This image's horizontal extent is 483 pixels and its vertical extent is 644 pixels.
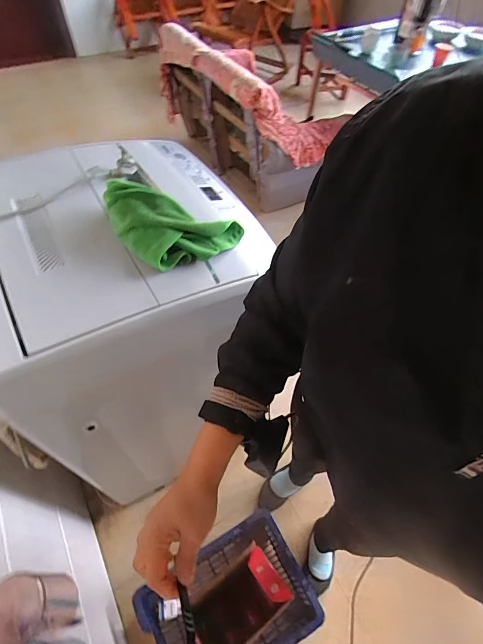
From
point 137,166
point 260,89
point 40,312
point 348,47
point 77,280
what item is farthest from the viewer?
point 348,47

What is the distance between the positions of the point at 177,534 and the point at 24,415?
336 millimetres

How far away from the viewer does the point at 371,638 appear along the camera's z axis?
3.385 ft

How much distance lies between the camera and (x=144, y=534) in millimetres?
373

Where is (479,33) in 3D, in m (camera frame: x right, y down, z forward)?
(1.114, -1.349, 1.664)

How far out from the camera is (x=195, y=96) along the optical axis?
84.68 inches

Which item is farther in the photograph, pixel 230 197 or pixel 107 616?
pixel 107 616

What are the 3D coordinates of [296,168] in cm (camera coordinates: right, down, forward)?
(26.5, -74.3, 172.3)

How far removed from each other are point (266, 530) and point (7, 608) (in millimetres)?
866

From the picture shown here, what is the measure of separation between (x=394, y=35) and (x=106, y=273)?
1.962m

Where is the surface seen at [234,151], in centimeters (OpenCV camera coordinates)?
(-4.0, -100.5, 209.8)

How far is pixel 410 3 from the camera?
146.6 centimetres

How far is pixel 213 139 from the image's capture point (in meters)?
2.120

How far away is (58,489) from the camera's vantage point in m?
1.088

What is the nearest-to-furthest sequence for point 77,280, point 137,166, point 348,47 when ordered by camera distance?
point 77,280 → point 137,166 → point 348,47

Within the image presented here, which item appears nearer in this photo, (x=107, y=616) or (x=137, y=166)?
(x=137, y=166)

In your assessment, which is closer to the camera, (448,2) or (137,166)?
(137,166)

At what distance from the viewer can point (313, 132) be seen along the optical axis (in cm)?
166.7

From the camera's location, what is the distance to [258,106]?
1.502 meters

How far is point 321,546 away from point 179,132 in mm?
2672

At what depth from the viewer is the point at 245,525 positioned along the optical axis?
3.488 ft

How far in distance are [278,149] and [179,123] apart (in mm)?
1248

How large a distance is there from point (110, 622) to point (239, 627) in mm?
359
